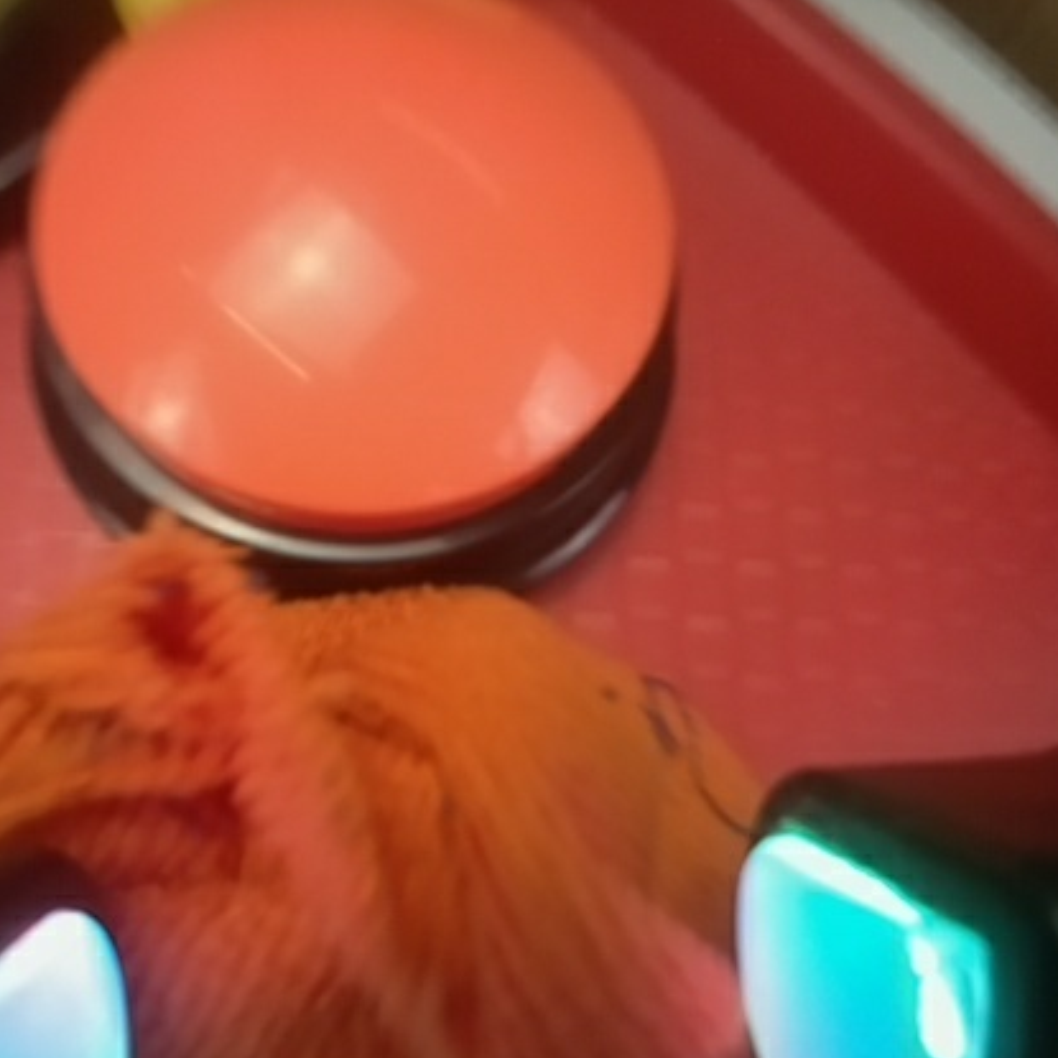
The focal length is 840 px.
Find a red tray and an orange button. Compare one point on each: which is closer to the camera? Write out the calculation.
Red tray: pixel (952, 513), depth ≈ 12.7 cm
Orange button: pixel (350, 217), depth ≈ 9.1 cm
Compare the depths: 9.1 < 12.7
Answer: orange button
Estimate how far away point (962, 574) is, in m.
0.125
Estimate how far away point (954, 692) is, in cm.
12.1
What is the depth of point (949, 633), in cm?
12.3
